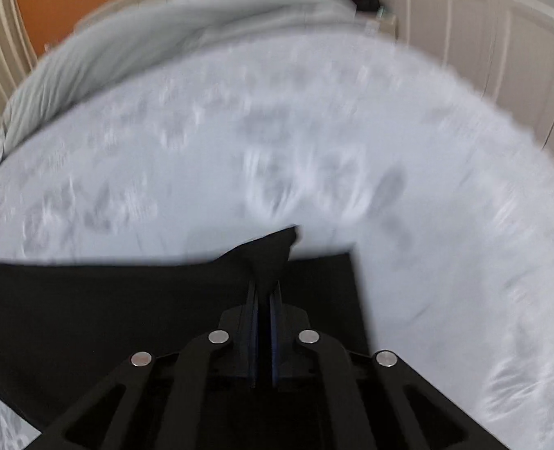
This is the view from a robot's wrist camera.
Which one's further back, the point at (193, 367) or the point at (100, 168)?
The point at (100, 168)

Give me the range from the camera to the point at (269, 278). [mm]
124 mm

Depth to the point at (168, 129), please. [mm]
301 mm

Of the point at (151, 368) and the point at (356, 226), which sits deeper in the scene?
The point at (356, 226)

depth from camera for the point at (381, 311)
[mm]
128 mm

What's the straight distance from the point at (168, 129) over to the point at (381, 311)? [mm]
321 mm

